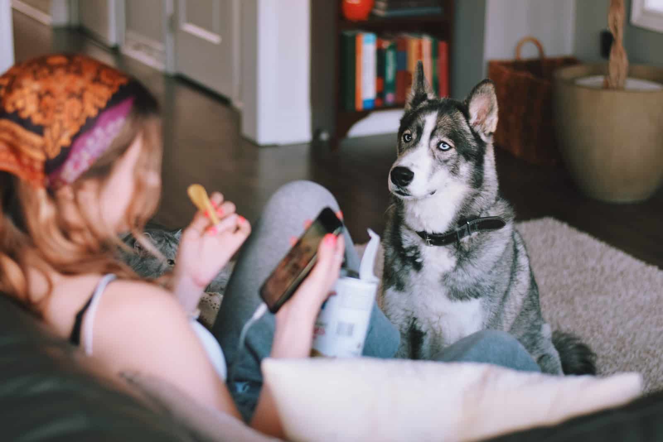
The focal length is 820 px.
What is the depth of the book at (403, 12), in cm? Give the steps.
Opposite edges: (373, 13), (441, 11)
True span ≈ 36.2 cm
Apparent span = sqrt((441 - 373)^2 + (13 - 11)^2) = 68 px
Depth = focal length * true span / apparent span = 820 * 36.2 / 68 = 436.5 cm
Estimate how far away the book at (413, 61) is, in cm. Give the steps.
Opposite edges: (409, 35), (410, 83)
True span ≈ 25.6 cm
Apparent span = sqrt((410 - 409)^2 + (83 - 35)^2) = 48 px
Depth = focal length * true span / apparent span = 820 * 25.6 / 48 = 437.3 cm
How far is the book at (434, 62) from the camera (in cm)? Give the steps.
Opposite edges: (433, 37), (436, 95)
True span ≈ 31.5 cm
Apparent span = sqrt((436 - 433)^2 + (95 - 37)^2) = 58 px
Depth = focal length * true span / apparent span = 820 * 31.5 / 58 = 445.3 cm
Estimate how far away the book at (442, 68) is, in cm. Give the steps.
Opposite edges: (442, 40), (443, 97)
True span ≈ 31.1 cm
Apparent span = sqrt((443 - 442)^2 + (97 - 40)^2) = 57 px
Depth = focal length * true span / apparent span = 820 * 31.1 / 57 = 447.4 cm
